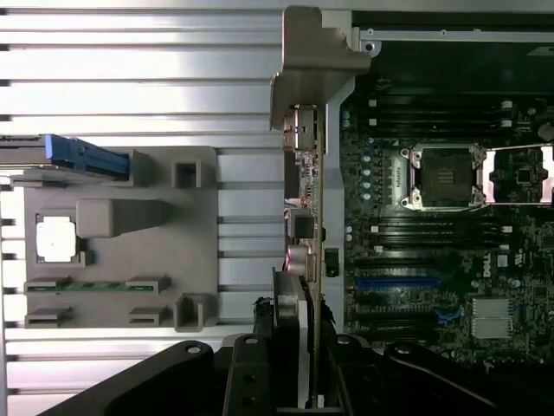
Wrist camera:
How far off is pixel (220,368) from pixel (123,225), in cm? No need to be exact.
20 centimeters
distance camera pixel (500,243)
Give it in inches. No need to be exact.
It's about 15 inches away.
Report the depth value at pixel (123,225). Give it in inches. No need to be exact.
It's roughly 11 inches from the lens.
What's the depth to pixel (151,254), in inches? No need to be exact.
Looks like 15 inches.
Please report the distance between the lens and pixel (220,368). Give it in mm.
Pixel (220,368) sits about 100 millimeters away.
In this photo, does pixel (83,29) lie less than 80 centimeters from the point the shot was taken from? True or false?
true
